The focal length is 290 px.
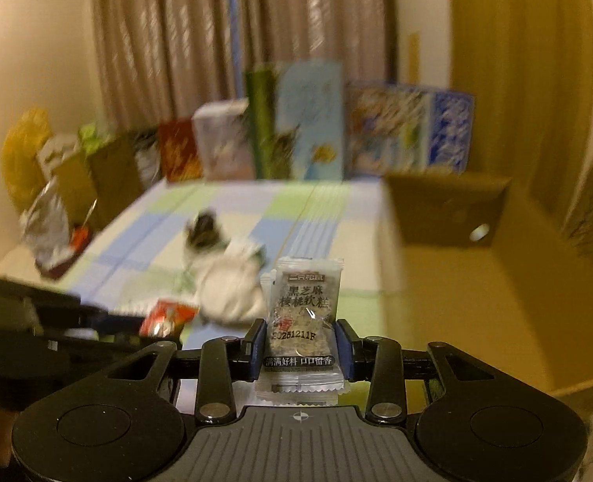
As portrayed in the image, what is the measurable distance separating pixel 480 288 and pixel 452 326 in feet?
0.299

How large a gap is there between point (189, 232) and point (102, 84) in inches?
72.07

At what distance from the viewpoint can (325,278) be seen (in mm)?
146

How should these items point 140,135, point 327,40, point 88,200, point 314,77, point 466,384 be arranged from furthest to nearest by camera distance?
point 140,135, point 327,40, point 88,200, point 314,77, point 466,384

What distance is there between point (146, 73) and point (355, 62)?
1.183 m

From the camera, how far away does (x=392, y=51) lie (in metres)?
1.155

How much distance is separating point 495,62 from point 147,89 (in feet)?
5.669

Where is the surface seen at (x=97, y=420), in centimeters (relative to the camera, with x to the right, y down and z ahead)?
(-4.3, 3.7, 4.3)

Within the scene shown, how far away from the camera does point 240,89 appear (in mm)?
1374

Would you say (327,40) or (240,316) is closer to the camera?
(240,316)

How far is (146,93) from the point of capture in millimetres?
1448

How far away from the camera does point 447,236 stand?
16.37 inches

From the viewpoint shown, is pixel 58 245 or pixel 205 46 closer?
pixel 58 245

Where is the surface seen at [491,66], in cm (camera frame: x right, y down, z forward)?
(46.3, -42.9, 49.5)

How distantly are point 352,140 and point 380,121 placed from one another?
0.253ft

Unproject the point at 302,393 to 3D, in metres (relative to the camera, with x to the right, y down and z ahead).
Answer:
(0.002, 0.068, 0.119)

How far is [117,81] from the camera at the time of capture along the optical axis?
1.453 metres

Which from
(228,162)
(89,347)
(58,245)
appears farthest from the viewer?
(58,245)

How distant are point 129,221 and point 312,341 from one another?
59.4 cm

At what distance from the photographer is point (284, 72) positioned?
514mm

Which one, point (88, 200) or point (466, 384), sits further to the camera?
point (88, 200)

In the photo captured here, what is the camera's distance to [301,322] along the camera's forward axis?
0.131 meters

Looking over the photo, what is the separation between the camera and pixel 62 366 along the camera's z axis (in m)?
0.105
